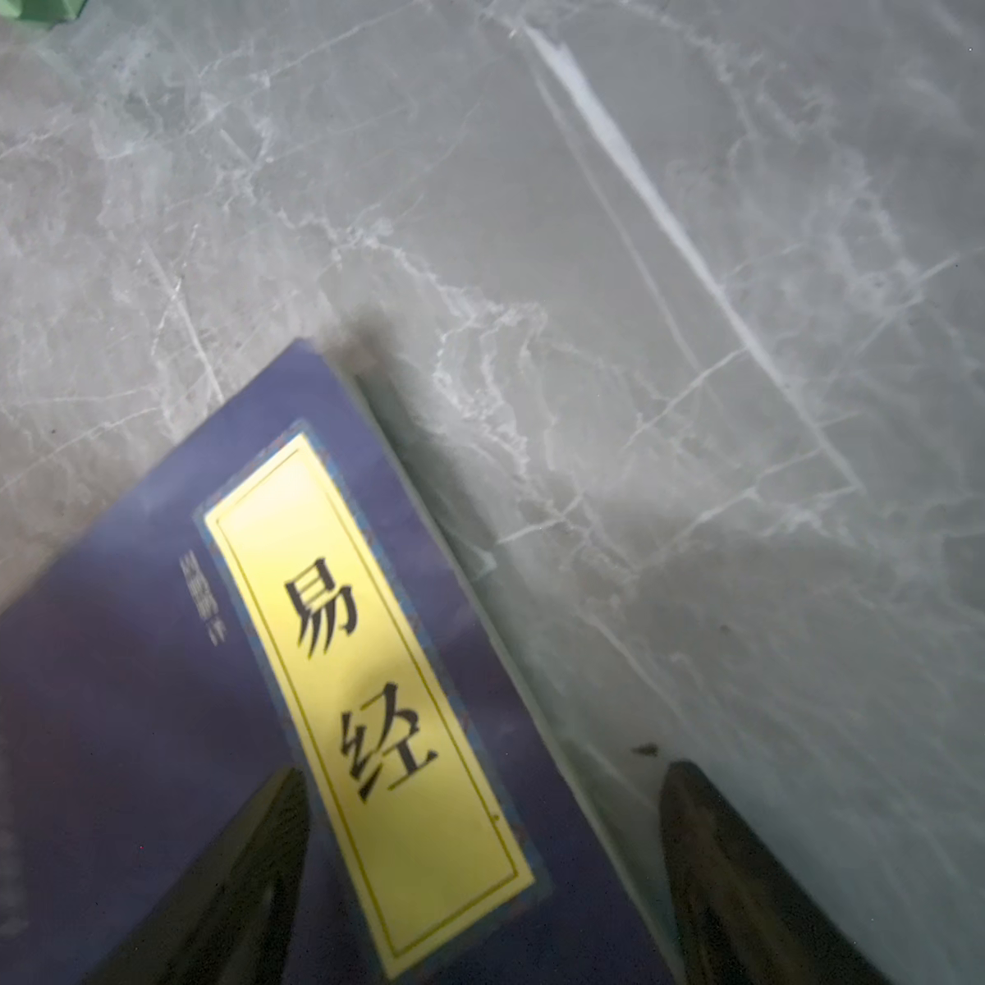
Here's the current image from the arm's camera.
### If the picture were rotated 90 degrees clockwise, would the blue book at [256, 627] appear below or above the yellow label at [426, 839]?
above

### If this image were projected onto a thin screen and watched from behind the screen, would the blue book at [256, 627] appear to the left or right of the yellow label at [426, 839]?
right

